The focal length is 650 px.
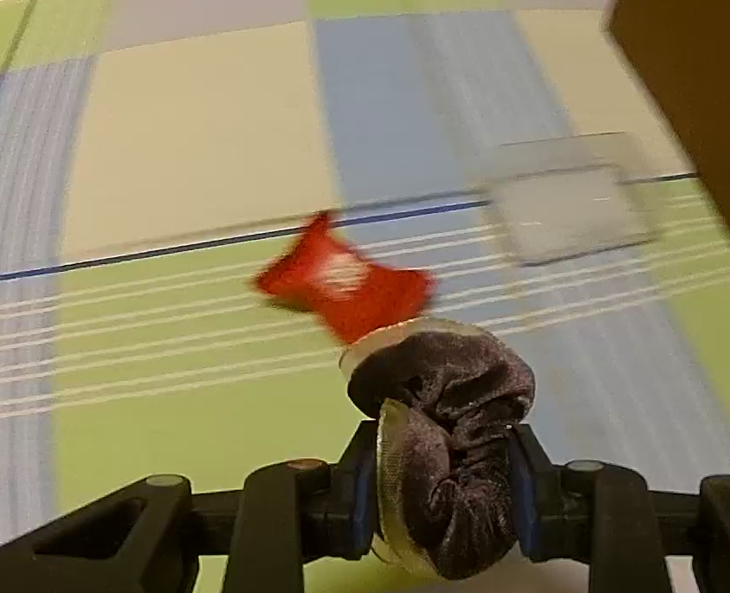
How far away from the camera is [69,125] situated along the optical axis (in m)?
0.346

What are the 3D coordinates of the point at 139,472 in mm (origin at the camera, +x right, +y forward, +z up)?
(-92, 243, -70)

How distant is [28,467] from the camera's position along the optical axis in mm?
239

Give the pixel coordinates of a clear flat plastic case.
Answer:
(570,207)

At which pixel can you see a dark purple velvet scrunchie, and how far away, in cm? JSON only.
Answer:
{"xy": [453, 425], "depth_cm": 14.2}

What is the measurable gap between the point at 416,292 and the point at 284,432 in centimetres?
8.2

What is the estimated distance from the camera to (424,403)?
14.3cm

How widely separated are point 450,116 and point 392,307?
14.3 centimetres

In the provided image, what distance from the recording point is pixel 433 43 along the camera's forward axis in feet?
1.301

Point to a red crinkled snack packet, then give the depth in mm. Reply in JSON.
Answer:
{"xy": [339, 285], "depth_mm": 268}

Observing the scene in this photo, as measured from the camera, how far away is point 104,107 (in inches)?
13.95

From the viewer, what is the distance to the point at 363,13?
412 mm

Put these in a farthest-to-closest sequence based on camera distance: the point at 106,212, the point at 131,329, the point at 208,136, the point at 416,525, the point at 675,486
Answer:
1. the point at 208,136
2. the point at 106,212
3. the point at 131,329
4. the point at 675,486
5. the point at 416,525

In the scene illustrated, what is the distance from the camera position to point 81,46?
0.387m

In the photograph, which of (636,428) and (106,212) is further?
(106,212)

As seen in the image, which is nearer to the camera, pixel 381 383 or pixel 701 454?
pixel 381 383

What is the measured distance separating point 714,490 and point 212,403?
211mm

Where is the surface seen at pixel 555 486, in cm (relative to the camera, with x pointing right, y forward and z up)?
(3.3, 10.6, -3.3)

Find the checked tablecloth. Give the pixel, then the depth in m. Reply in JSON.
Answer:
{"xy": [189, 148], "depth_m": 0.338}

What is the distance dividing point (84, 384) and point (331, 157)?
171 mm

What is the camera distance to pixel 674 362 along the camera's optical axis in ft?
0.903
